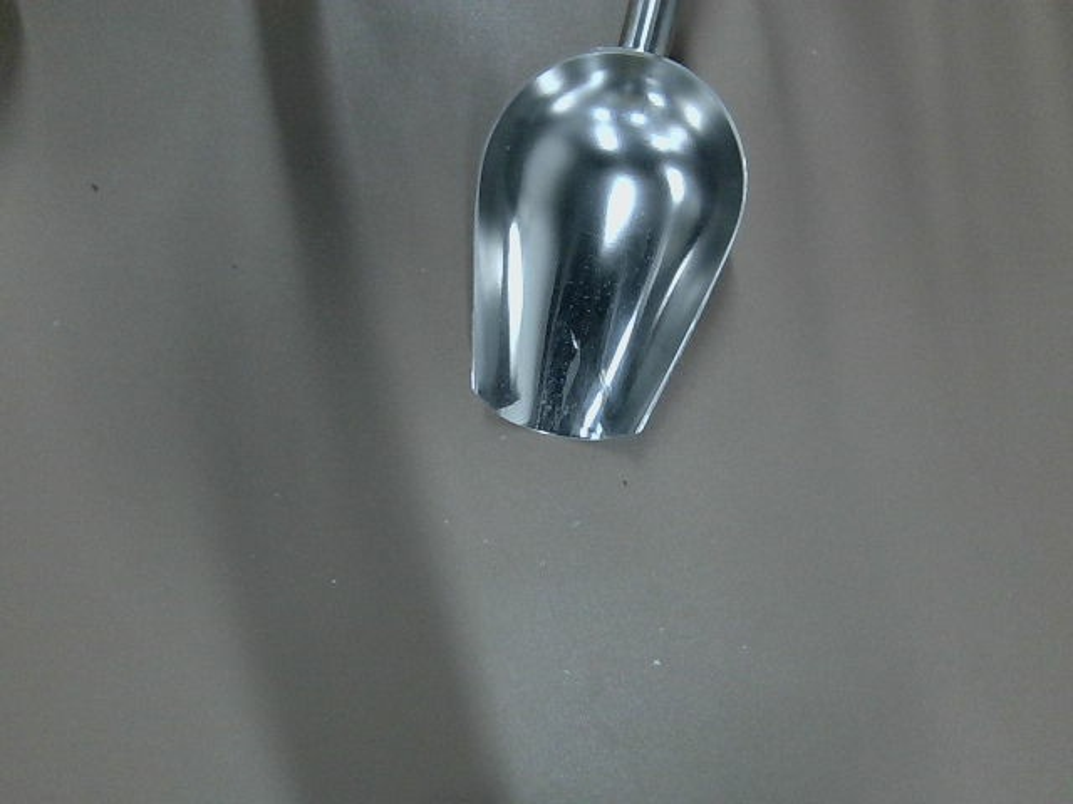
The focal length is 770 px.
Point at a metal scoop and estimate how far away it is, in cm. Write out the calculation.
Pixel: (612, 191)
Endpoints: (479, 192), (731, 239)
Span in the image = √((731 − 479)² + (239 − 192)²) = 256 px
Physical span ≈ 9.7 cm
Depth = focal length × physical span / span in the image = 770 × 9.7 / 256 = 29.2 cm
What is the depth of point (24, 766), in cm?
33.7
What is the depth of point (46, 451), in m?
0.327
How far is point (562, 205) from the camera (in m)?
0.291
